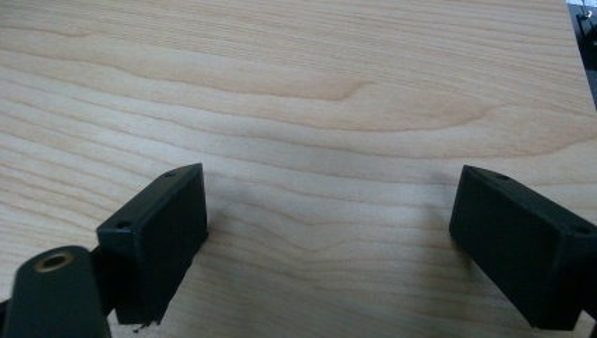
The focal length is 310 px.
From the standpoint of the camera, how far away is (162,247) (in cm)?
6.7

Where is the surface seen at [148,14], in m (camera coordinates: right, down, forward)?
(-0.075, -0.078, 0.153)

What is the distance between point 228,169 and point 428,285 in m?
0.077

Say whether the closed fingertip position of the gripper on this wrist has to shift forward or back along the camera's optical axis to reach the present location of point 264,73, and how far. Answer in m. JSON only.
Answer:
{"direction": "forward", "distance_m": 0.022}

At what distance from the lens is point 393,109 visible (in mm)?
124

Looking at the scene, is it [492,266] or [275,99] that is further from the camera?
[275,99]

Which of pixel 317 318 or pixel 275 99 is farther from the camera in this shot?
pixel 275 99

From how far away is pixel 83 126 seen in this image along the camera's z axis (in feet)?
0.402

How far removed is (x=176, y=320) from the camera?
0.090m

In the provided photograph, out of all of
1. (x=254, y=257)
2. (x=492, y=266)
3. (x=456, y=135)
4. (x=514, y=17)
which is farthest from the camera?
(x=514, y=17)

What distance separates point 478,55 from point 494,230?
0.324 feet

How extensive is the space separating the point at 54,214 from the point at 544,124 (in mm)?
186

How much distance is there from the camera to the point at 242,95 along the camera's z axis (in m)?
0.129

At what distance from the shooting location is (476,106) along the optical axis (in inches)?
4.91

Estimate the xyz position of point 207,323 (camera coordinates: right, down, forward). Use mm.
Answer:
(-27, 46, 90)

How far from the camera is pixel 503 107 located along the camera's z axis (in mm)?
124

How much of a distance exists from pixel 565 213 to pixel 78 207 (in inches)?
5.48

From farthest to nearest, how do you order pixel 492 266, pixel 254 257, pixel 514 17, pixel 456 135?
pixel 514 17 > pixel 456 135 > pixel 254 257 > pixel 492 266

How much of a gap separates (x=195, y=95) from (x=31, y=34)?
0.307 ft

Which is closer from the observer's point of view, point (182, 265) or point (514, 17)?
point (182, 265)

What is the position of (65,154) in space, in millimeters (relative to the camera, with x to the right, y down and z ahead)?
(-89, -6, 116)

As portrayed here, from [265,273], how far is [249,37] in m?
0.108

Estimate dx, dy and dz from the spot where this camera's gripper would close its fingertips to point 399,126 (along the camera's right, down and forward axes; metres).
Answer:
(0.031, -0.023, 0.008)

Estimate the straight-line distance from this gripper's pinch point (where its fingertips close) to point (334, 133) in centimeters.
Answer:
2.2

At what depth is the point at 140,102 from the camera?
128 millimetres

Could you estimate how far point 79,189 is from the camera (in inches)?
4.32

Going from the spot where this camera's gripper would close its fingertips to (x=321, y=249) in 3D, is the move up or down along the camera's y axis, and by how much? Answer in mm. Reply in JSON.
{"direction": "down", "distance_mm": 20}
